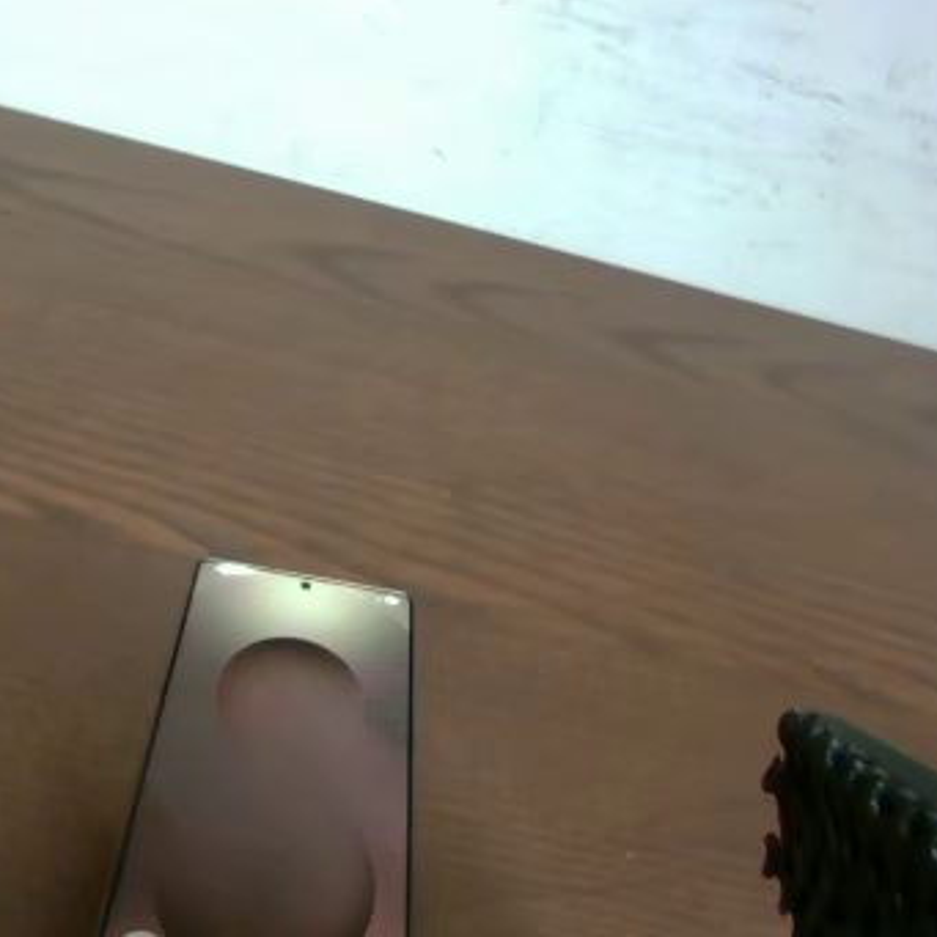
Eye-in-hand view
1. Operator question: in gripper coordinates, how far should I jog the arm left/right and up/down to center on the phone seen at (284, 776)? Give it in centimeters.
2.5 cm to the left and 13.3 cm down
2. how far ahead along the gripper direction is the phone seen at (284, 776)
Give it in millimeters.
123 mm
